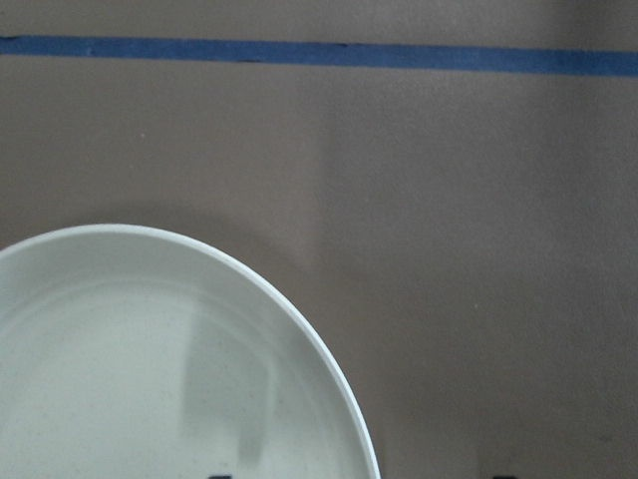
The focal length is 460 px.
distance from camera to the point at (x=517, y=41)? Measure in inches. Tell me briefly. Along the camera's viewing axis, the point at (x=517, y=41) is 7.7 in out.
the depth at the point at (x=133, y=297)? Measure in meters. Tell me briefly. Relative to the camera, the point at (x=133, y=297) sits at a depth of 0.199 m.
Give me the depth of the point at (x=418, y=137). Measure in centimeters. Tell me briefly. The point at (x=418, y=137) appears at a camera distance of 19.8 cm.
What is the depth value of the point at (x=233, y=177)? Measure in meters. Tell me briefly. In camera coordinates, the point at (x=233, y=177) has a depth of 0.208 m.
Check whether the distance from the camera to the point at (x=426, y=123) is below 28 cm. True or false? True.
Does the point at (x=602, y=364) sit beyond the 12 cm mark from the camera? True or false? True.
